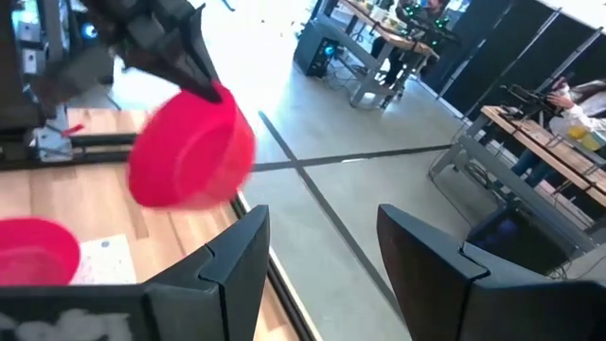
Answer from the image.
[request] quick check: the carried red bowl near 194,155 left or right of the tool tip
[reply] I'd say left.
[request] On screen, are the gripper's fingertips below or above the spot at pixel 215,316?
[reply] In the frame, the gripper's fingertips are above the spot at pixel 215,316.
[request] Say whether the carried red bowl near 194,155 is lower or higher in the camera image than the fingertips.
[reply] In the camera image, the carried red bowl near 194,155 appears higher than the fingertips.
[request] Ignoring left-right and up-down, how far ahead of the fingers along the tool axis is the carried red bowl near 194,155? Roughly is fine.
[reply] About 7 in along the axis.
